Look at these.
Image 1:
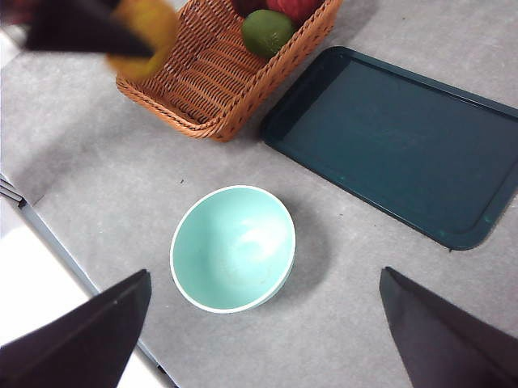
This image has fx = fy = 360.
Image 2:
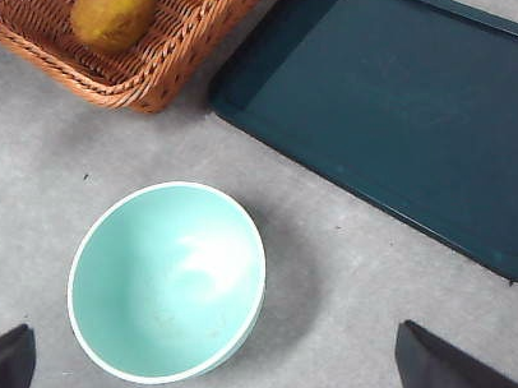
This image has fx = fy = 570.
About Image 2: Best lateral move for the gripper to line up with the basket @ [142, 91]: left.
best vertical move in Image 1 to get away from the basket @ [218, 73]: down
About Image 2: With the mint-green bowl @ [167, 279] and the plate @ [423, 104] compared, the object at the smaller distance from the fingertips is the mint-green bowl.
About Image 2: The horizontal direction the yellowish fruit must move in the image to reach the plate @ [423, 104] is right.
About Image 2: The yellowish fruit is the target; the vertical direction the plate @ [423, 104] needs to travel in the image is up.
